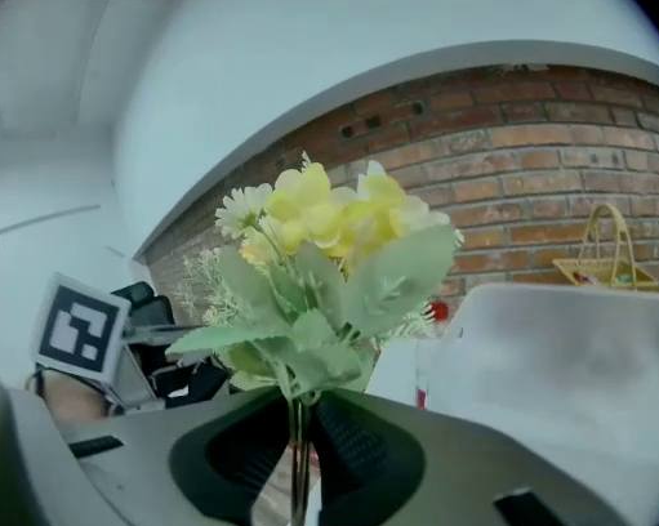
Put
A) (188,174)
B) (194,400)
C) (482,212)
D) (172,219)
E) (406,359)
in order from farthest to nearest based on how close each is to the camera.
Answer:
(172,219) → (194,400) → (188,174) → (406,359) → (482,212)

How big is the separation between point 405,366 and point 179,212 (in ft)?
3.97

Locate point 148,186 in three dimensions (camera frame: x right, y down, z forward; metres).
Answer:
(-1.036, -0.484, 0.838)

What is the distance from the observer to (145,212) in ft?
3.12

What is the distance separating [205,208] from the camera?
2.725 feet

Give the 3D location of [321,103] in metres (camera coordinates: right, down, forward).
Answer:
(-0.010, -0.382, 0.404)

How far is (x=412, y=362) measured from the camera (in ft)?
1.41

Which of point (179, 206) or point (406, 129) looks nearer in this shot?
point (406, 129)

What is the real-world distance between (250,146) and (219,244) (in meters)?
0.51

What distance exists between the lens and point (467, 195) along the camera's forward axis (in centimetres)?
40.0

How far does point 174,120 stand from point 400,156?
905 mm

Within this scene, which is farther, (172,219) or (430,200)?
(172,219)

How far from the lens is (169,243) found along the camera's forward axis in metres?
1.14

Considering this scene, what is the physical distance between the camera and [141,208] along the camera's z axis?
3.215 feet

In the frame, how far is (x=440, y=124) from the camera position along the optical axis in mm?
385

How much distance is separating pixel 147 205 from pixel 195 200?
19.29 inches

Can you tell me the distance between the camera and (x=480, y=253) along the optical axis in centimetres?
41.3

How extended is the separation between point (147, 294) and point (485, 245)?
1.76 m

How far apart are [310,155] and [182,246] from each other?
1036 mm

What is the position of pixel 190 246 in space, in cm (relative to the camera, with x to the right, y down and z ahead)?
(-82.6, -11.3, 99.7)

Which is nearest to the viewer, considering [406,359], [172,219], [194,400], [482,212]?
[482,212]

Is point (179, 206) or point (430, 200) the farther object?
point (179, 206)

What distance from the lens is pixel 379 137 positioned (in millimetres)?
454
